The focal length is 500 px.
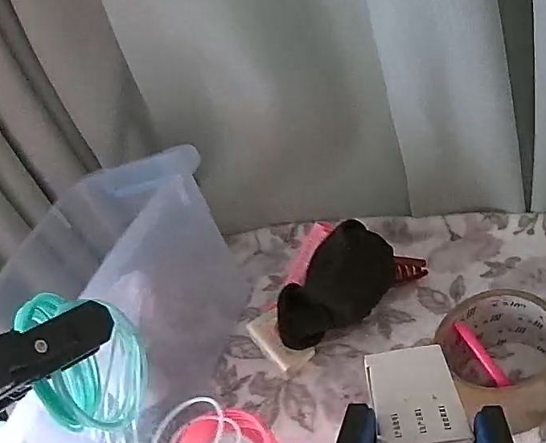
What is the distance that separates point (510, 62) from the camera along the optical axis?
31.0 centimetres

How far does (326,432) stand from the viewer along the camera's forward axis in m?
0.34

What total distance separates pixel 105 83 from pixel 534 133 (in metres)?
0.42

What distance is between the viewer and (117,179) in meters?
0.51

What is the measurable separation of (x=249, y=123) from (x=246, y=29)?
0.10 m

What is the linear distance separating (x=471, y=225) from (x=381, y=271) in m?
0.13

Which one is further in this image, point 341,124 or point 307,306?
point 341,124

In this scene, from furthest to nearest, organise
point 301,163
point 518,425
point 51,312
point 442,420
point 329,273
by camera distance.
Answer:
point 301,163
point 329,273
point 518,425
point 51,312
point 442,420

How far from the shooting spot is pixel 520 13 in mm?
285

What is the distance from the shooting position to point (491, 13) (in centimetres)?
28.3

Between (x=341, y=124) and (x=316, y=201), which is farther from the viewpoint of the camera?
(x=316, y=201)

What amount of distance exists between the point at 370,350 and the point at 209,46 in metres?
0.29

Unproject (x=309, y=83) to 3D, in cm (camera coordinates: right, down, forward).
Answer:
(2.7, -11.8, 41.6)

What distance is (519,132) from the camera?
35.2 centimetres

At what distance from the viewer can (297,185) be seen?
20.04 inches

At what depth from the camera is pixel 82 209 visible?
1.752 ft

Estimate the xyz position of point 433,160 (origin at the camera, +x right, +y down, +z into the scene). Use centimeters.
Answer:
(13.2, -5.3, 39.8)

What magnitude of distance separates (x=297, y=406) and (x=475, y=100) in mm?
274

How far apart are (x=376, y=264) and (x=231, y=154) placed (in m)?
0.21

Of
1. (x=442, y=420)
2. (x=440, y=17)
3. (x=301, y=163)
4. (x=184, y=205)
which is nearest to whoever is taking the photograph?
(x=442, y=420)

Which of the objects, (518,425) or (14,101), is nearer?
(518,425)

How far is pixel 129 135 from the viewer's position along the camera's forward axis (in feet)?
1.80

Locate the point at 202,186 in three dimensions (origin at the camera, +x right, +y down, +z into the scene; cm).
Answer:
(-8.2, -4.0, 56.5)
